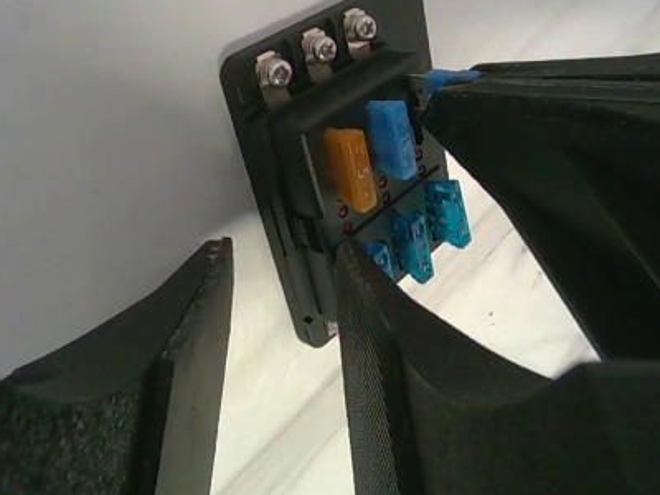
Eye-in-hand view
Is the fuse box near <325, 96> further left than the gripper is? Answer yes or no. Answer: no
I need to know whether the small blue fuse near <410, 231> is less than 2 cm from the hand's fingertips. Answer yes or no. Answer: no
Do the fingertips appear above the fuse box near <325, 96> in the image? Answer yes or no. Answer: no
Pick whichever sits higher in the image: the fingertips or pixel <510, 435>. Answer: the fingertips
